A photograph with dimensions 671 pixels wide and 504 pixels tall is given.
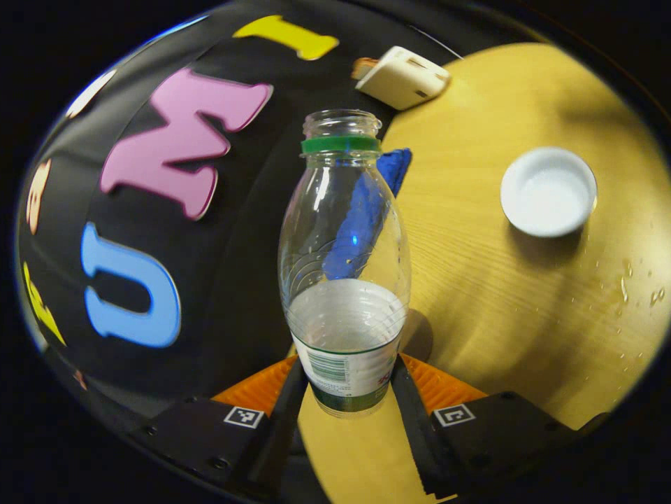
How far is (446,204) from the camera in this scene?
0.810 feet

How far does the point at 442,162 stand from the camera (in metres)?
0.281

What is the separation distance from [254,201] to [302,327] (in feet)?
1.448

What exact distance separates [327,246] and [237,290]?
19.17 inches

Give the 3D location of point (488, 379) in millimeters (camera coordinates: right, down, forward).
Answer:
(108, 105, 109)

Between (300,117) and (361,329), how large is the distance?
53.3 cm

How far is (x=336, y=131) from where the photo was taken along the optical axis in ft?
0.236

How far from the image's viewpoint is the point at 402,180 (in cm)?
37.3

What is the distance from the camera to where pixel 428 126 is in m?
0.356

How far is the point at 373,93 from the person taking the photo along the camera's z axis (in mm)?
430

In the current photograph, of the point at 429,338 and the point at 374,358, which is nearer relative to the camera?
the point at 374,358

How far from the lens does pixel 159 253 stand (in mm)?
400

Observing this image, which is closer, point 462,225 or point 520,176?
point 520,176

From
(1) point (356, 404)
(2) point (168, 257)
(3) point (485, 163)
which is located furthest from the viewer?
(2) point (168, 257)

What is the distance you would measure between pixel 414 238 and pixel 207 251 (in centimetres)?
42.7

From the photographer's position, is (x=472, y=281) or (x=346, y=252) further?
(x=472, y=281)

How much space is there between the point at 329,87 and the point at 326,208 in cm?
57.6

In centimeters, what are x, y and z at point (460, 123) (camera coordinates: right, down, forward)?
(19.5, -23.7, 26.4)

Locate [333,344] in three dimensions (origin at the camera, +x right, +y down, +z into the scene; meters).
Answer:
(-0.001, 0.042, 0.083)

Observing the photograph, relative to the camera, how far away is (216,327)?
1.575 ft

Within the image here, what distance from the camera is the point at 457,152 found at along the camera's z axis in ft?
0.841

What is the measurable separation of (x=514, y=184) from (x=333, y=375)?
18.8cm

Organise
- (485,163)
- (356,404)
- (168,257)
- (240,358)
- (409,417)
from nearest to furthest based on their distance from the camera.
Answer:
(409,417) < (356,404) < (485,163) < (168,257) < (240,358)
